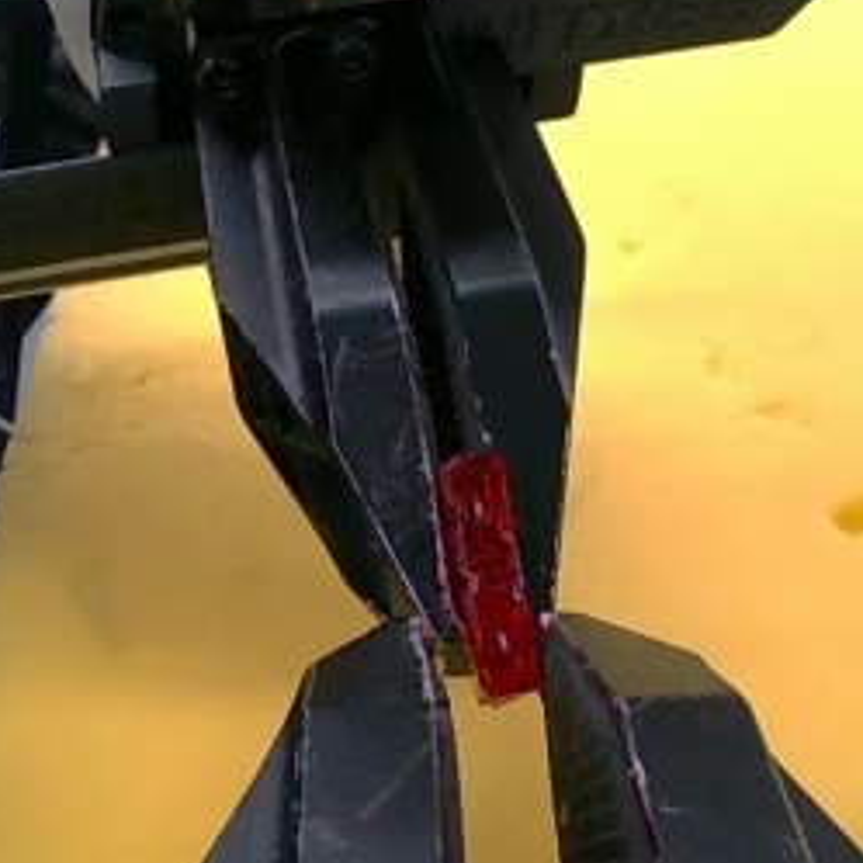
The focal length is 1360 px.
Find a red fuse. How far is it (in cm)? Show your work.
Location: (486, 583)
Edge pixels: (462, 455), (511, 696)
Span in pixels = √((511 − 462)² + (696 − 455)²) = 246 px
Physical span ≈ 2.0 cm
Depth = focal length × physical span ÷ span in pixels = 1360 × 2.0 ÷ 246 = 11.1 cm
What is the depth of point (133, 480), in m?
0.29
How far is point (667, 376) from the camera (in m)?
0.30
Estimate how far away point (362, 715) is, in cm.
7.8
